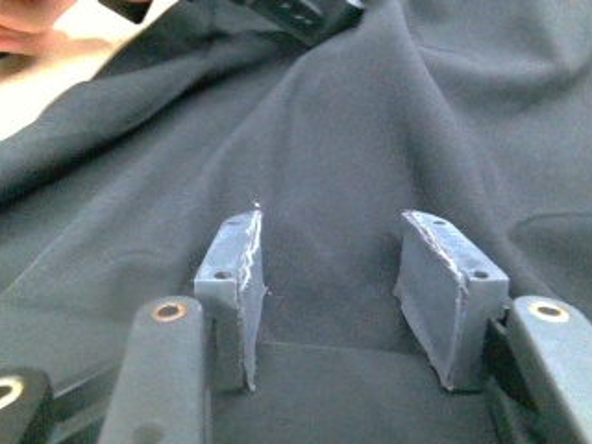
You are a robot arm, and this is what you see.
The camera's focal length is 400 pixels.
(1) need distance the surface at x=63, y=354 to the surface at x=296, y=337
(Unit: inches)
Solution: 2.1 inches.
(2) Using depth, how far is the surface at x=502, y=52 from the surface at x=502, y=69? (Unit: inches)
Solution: 0.7 inches.
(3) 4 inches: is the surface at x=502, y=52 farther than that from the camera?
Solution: Yes.
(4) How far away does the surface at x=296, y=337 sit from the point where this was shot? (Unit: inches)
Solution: 3.8 inches.
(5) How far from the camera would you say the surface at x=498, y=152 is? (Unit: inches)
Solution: 4.8 inches.
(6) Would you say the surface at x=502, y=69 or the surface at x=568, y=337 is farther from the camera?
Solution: The surface at x=502, y=69.
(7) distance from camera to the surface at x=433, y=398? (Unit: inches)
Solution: 3.2 inches.
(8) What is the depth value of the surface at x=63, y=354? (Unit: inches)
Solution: 3.5 inches.
